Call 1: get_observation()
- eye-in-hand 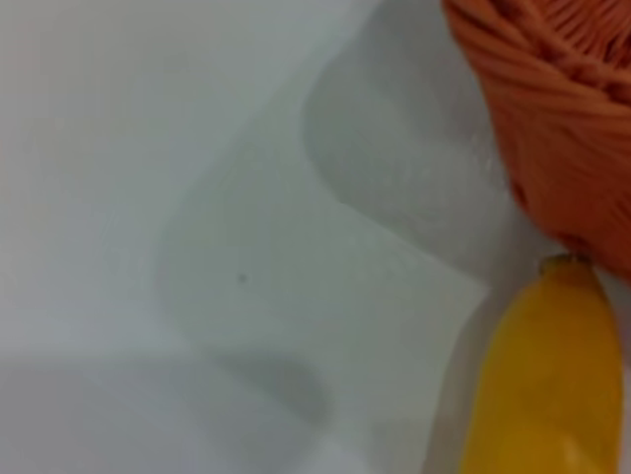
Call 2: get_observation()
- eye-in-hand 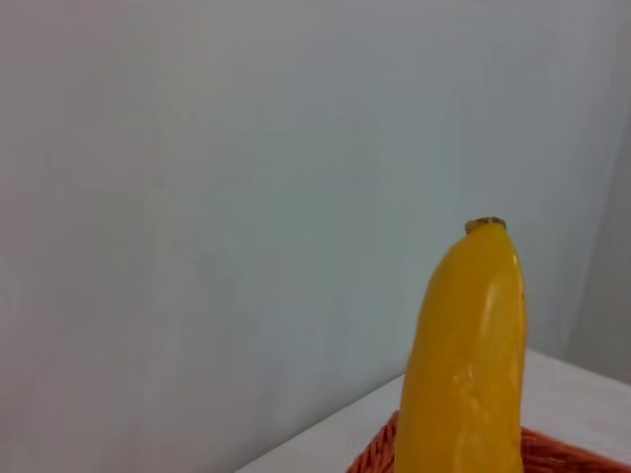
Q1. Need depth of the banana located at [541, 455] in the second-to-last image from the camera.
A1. 18.5 cm

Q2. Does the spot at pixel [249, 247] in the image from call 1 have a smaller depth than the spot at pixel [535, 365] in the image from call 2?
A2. yes

